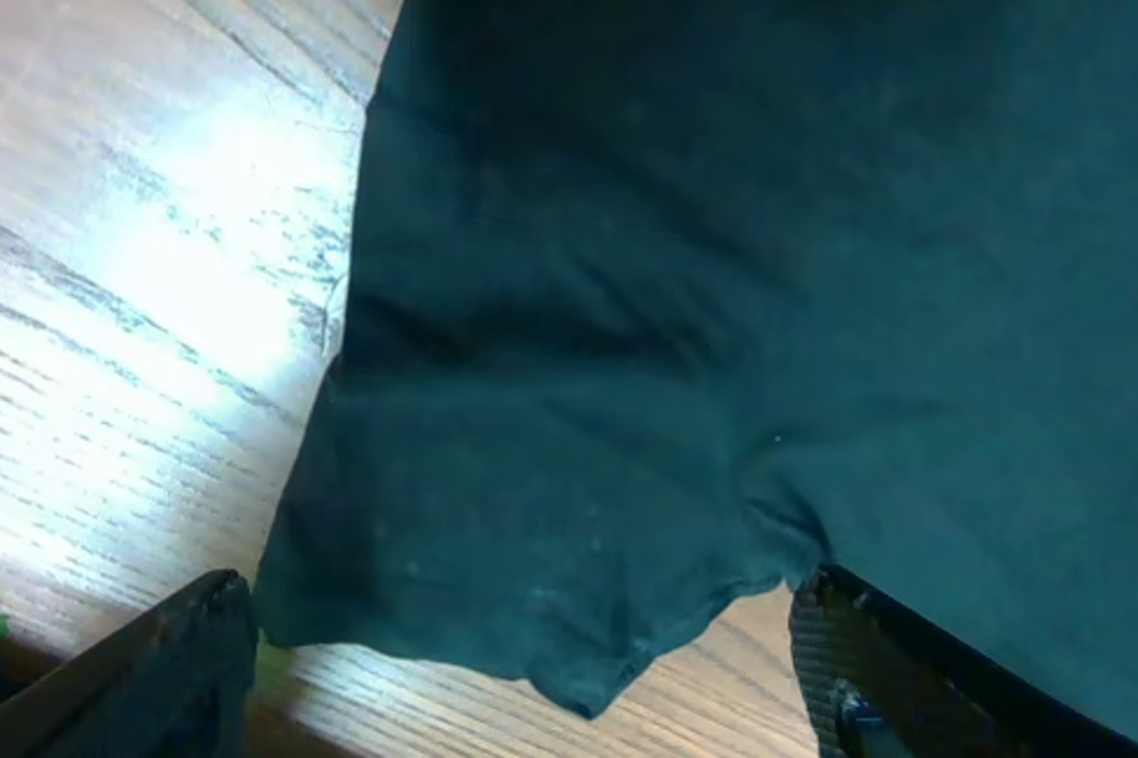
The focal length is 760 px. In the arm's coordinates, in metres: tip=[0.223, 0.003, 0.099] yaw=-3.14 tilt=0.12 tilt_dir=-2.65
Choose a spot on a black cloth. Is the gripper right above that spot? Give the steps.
Black cloth: pixel (808, 302)
Going straight down, the gripper lands at: (477, 300)
Gap right in the image: about 0.090 m
Gap up in the image: about -0.001 m
Image right, in the arm's axes = (cos(yaw), sin(yaw)) = (cos(-3.14), sin(-3.14)) = (-1.000, -0.002)
Image up, in the arm's axes = (-sin(yaw), cos(yaw)) = (0.002, -1.000)
Move = gap right * image right + gap up * image up = 0.090 * (-1.000, -0.002) + (-0.001) * (0.002, -1.000) = (-0.090, 0.001) m
Goal = tip + move = (0.223, 0.003) + (-0.090, 0.001) = (0.133, 0.004) m
Length of the move = sqrt((-0.090)^2 + 0.001^2) = 0.090 m
Lined up (within 0.02 m)? 0.090 >= 0.02, so no
